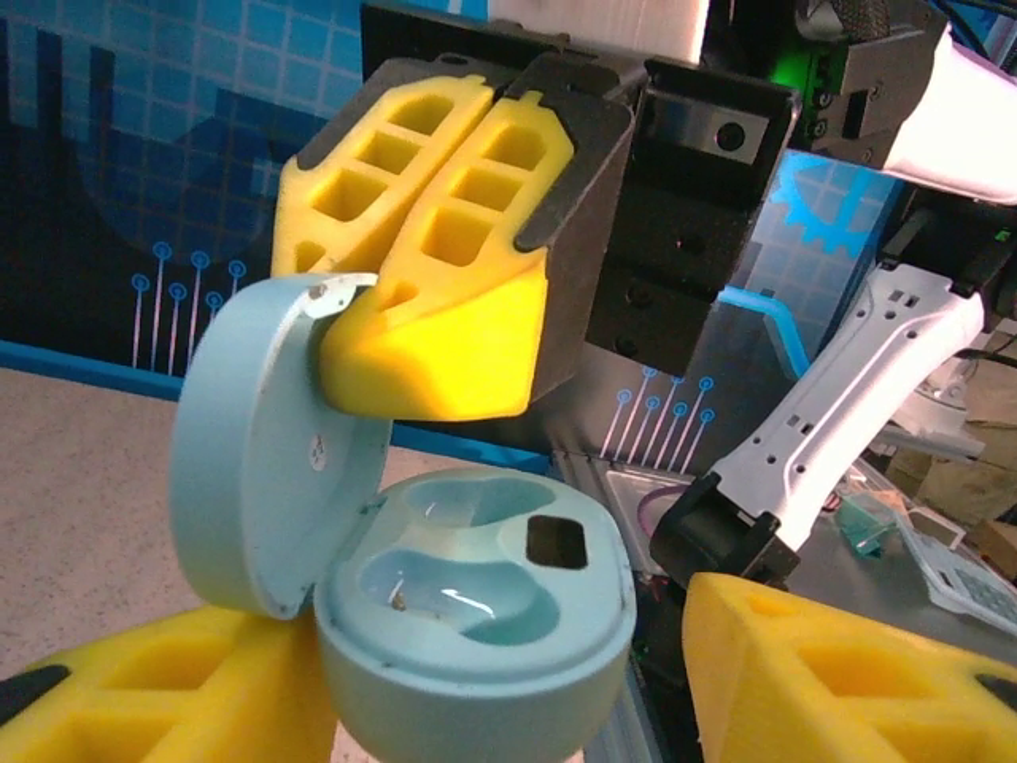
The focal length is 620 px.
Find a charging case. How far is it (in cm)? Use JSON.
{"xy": [477, 668], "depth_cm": 6.1}
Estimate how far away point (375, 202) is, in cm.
10.3
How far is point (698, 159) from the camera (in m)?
0.134
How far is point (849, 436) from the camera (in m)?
0.384
